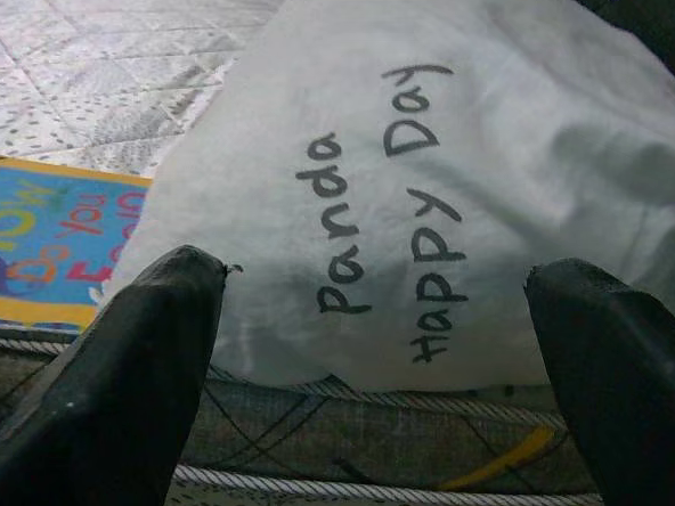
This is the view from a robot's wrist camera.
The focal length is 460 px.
<question>How far into the scene is pixel (306, 75), counting from the camera? Answer in millimetres.</question>
<answer>~240 mm.</answer>
<question>What's the straight distance from pixel (429, 13) over to pixel (72, 147)? Answer in millimetres.</question>
<answer>~335 mm.</answer>
<question>distance from camera to pixel (89, 246)? Answer in millimetres.</question>
<answer>~329 mm.</answer>
<question>quick q: pixel (72, 147) farther from cam than pixel (155, 32)?</question>
<answer>No.</answer>
<question>How far away does pixel (471, 440) sit from the point where this was shot? Answer in millimetres.</question>
<answer>~254 mm.</answer>
<question>How far is it from pixel (155, 32) over to pixel (89, 246)? Answer in millimetres.</question>
<answer>~485 mm.</answer>
<question>If I drew a straight line from pixel (471, 440) to pixel (306, 75), how long would it be? Answer in millimetres.</question>
<answer>~214 mm.</answer>
<question>How far off is pixel (484, 242) from whoever took this picture? Answer in millimetres.</question>
<answer>~184 mm.</answer>
